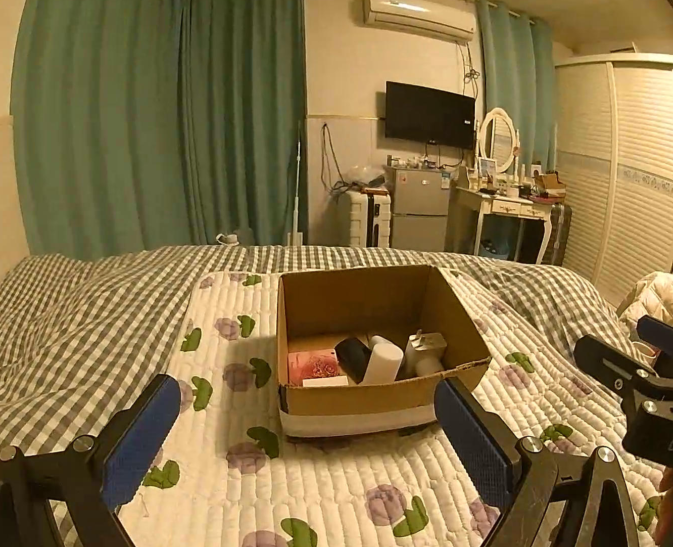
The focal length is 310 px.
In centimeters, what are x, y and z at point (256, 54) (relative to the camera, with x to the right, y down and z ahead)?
(-53.5, -161.6, 180.6)

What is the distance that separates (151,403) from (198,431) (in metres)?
0.252

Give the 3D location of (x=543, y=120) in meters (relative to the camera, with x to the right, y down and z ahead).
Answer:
(1.843, -1.343, 2.025)

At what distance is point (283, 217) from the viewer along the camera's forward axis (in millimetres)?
2291

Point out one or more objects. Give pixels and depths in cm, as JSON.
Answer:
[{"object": "open cardboard box", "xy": [358, 402], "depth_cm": 26.4}, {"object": "pink packet", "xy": [313, 364], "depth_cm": 39.5}, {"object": "white plug", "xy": [427, 346], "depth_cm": 37.4}, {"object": "white floral quilt", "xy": [318, 500], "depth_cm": 23.0}, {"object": "white cylinder", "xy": [384, 361], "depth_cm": 29.4}]

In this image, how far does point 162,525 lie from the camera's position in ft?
0.490

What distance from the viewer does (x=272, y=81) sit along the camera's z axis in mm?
1928

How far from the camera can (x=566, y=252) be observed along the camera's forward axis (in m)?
2.066

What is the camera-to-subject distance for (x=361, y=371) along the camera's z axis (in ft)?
1.256

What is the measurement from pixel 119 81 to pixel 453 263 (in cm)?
162.8

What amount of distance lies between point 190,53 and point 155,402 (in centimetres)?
255.6

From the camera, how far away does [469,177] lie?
2.043 m

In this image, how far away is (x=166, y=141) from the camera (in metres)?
1.700

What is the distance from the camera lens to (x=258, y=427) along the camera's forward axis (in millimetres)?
302

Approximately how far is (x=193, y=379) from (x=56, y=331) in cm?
21.3

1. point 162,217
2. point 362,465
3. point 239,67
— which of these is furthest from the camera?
point 239,67

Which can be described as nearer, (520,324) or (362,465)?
(362,465)

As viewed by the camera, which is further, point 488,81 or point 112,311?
point 488,81
